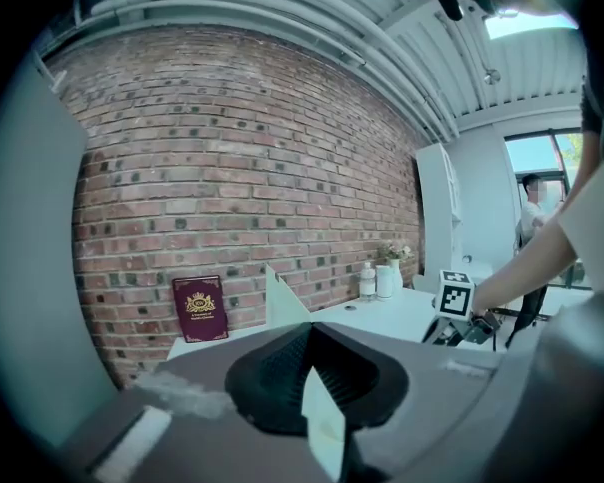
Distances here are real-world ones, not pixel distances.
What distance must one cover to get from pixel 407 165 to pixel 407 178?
14.7cm

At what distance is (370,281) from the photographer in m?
0.682

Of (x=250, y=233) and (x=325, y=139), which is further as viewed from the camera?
(x=325, y=139)

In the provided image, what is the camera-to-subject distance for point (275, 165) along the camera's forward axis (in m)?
0.577

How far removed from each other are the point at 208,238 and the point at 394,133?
158.0 cm

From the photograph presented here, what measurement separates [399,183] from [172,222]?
1389mm

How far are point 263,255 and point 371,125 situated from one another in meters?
1.155

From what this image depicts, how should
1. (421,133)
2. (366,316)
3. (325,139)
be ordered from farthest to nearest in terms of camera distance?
(421,133) → (325,139) → (366,316)

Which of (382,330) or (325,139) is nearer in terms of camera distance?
(382,330)

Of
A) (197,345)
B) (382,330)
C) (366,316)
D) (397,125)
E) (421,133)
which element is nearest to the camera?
(197,345)

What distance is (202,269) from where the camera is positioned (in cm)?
46.0

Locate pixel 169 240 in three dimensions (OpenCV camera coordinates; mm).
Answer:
(-438, -6, 410)

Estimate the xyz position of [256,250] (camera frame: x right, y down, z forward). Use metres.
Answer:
(-0.169, 0.033, 0.548)

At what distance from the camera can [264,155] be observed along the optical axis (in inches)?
21.83

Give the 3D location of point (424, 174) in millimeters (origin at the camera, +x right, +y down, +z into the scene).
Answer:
(1072, -603, 1041)

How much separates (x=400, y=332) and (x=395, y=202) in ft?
2.934

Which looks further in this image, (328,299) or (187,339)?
(328,299)

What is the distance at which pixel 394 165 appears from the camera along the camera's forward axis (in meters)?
0.991

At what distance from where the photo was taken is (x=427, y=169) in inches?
39.81

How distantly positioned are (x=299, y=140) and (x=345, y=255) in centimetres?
60.0

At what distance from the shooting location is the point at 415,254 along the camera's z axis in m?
1.132

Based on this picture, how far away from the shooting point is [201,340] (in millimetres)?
399

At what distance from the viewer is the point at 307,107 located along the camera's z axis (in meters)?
0.642
